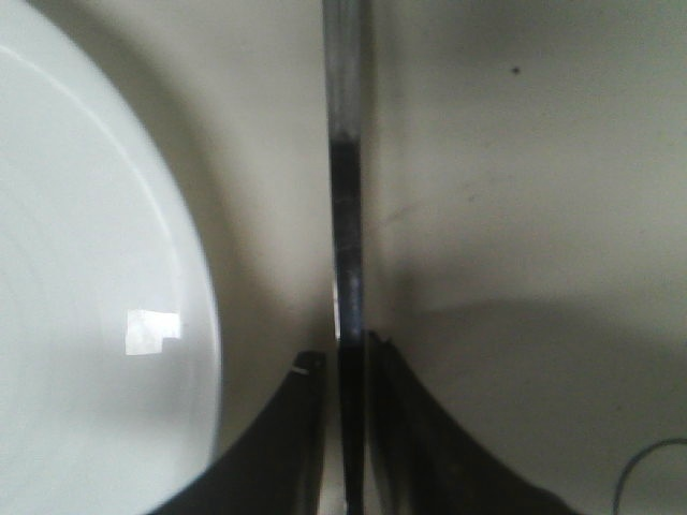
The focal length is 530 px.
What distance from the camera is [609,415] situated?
0.402 feet

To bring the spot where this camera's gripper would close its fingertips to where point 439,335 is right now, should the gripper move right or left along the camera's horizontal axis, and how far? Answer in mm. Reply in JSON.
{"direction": "right", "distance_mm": 20}

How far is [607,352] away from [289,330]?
73mm

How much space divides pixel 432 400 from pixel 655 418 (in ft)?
0.22

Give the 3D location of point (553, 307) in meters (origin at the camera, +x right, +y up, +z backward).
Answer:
(0.049, -0.014, -0.121)

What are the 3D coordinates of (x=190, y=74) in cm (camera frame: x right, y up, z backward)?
(-3.4, 3.9, -12.1)

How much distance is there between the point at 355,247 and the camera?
12.0 cm

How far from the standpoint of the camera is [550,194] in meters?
0.12

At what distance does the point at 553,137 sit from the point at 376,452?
3.05 inches

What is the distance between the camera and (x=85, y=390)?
0.413ft

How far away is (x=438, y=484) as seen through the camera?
67 millimetres

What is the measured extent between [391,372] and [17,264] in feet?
0.30

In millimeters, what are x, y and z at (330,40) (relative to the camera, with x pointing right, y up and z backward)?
(-2, 45, -117)

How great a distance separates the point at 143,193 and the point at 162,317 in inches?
1.12

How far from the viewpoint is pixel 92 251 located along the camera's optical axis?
4.81 inches

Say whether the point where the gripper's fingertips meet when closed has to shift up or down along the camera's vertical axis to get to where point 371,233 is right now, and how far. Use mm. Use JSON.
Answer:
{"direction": "up", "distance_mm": 35}

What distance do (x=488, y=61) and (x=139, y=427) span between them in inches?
4.55

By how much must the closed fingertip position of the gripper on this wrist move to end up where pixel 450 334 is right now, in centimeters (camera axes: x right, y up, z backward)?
(2.3, 1.1, -0.7)

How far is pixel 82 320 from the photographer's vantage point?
0.409ft

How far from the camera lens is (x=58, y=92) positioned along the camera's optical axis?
0.11 m

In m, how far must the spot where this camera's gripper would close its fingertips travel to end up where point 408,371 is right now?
0.02

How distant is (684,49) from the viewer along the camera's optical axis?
0.376 feet
